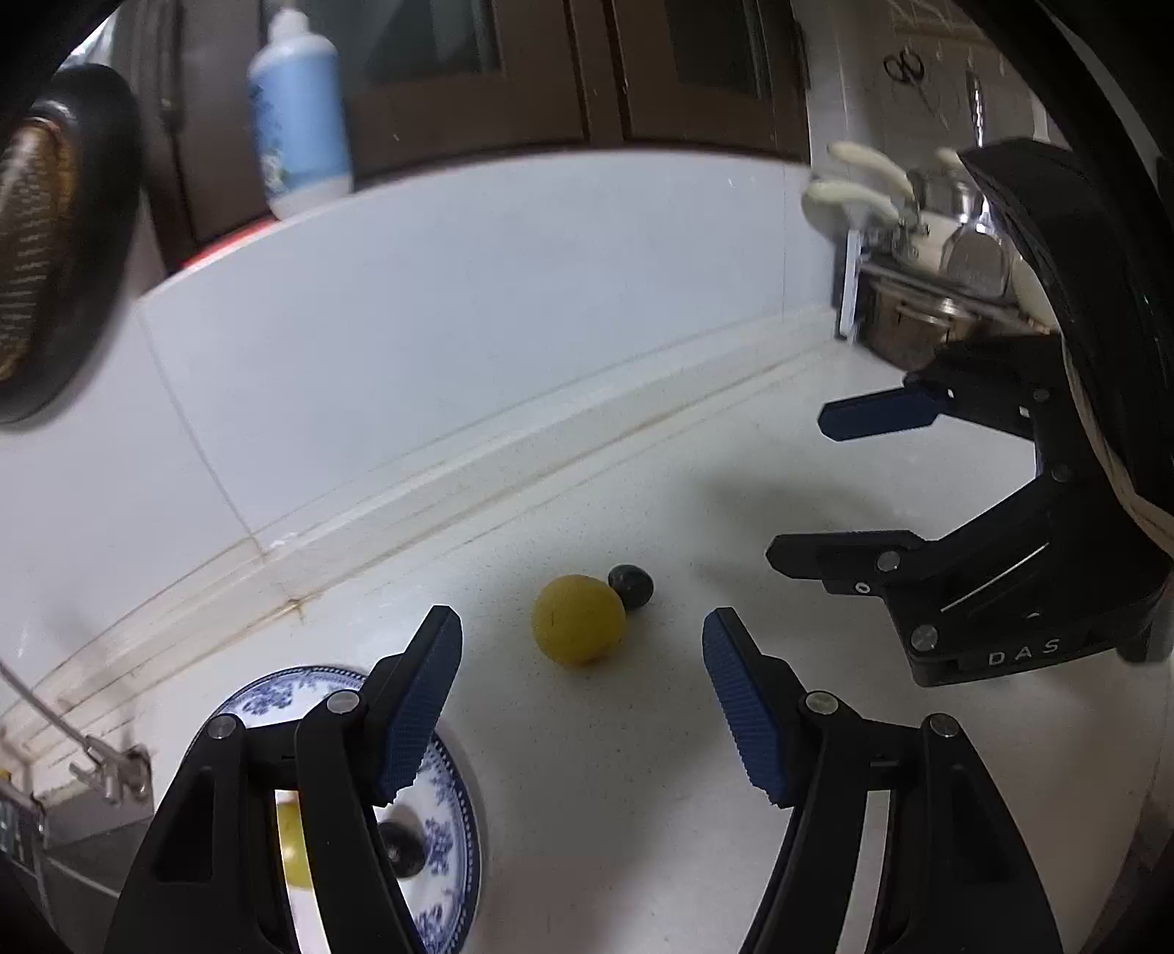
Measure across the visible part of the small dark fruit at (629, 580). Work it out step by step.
True span: about 2.7 cm
Endpoints: (620, 564), (644, 604)
Span in the image = sqrt((644 - 620)^2 + (604 - 564)^2) = 47 px
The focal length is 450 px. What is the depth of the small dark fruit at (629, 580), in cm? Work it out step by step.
Distance = focal length * true span / span in the image = 450 * 2.7 / 47 = 25.9 cm
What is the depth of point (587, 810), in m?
0.173
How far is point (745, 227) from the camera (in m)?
0.376
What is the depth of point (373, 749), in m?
0.065
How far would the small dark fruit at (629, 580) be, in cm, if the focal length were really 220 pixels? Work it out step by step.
Distance = focal length * true span / span in the image = 220 * 2.7 / 47 = 12.6 cm
